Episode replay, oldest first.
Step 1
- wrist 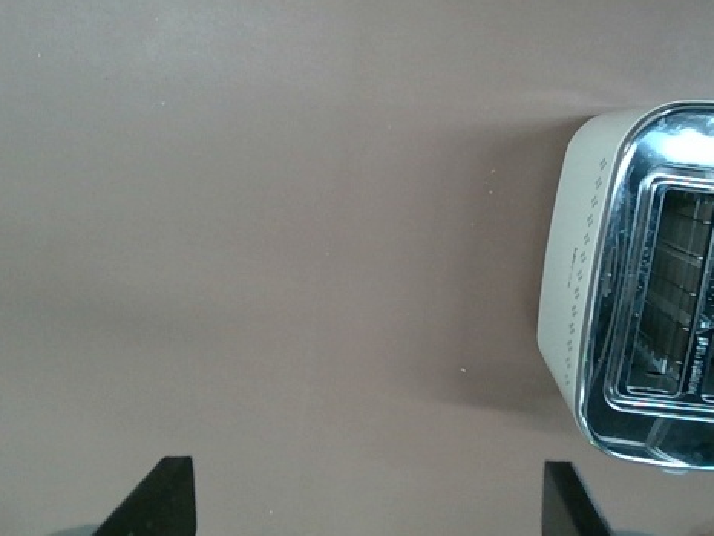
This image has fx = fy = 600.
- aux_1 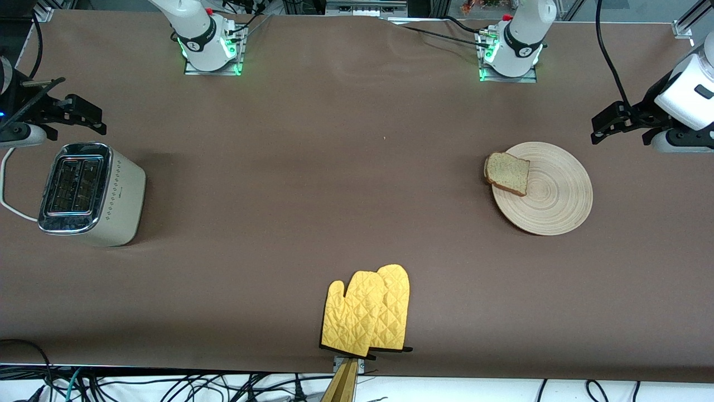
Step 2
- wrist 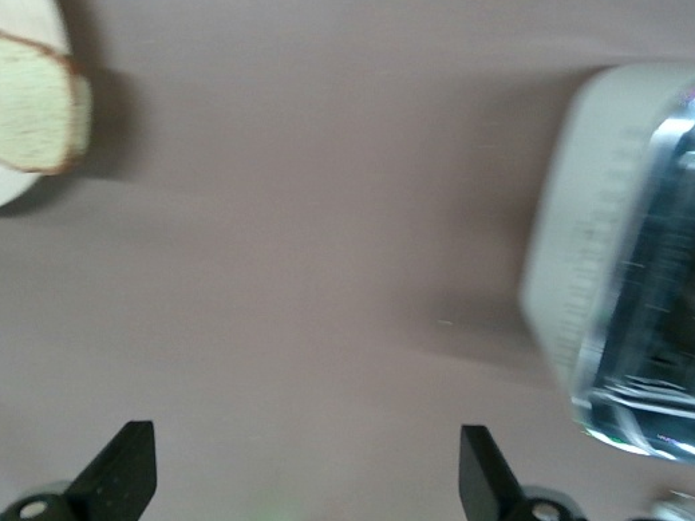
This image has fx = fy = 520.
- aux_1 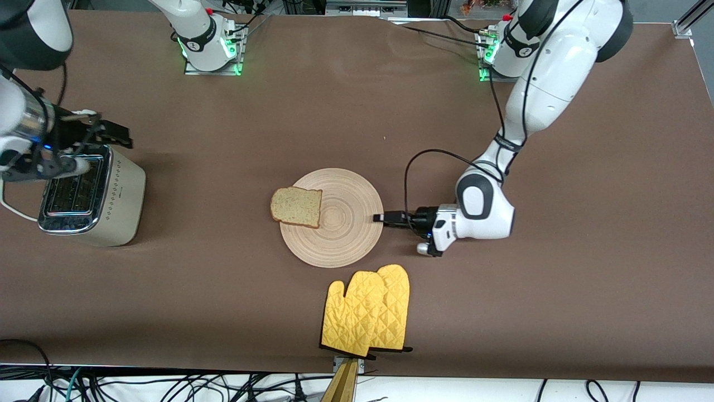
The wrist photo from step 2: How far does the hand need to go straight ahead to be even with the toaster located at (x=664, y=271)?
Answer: 13.5 cm more.
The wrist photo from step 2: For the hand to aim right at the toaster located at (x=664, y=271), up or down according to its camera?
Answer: Up.
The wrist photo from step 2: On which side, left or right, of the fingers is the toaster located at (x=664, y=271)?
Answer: My answer: right.
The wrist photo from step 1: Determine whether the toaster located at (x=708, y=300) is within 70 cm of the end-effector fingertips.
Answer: yep
